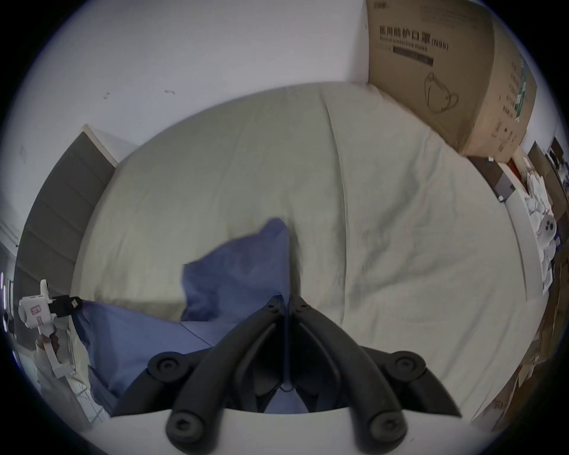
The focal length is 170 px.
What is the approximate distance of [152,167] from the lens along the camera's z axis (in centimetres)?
42.2

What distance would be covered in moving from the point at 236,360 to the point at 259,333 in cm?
1.9

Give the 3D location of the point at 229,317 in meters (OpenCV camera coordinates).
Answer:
(-0.068, 0.110, 0.182)

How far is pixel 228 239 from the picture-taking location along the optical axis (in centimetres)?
24.0

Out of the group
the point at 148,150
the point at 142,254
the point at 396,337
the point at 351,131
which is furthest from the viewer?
the point at 148,150

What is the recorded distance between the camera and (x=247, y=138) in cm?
36.6

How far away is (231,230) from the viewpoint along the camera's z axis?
0.811 ft

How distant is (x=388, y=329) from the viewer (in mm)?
150

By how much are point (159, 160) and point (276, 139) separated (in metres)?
0.416

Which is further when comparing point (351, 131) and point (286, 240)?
point (351, 131)

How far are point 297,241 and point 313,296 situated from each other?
7.3cm

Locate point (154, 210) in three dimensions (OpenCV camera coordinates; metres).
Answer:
(-0.297, -0.041, 0.311)

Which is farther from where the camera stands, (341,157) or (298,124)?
(298,124)

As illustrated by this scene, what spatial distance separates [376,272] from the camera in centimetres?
18.5

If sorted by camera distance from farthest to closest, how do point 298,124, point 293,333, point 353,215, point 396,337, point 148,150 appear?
point 148,150
point 298,124
point 353,215
point 396,337
point 293,333

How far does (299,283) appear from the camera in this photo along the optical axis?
0.195m

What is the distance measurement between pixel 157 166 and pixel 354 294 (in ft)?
2.001

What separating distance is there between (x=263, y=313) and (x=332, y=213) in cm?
18.2

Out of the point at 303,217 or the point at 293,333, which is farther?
the point at 303,217

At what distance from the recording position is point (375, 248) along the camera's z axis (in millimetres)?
199

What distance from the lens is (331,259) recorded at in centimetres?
20.3

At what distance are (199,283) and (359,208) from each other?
0.841 feet

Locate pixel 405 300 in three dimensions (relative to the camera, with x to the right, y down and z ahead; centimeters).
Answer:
(15.0, 9.0, 16.1)
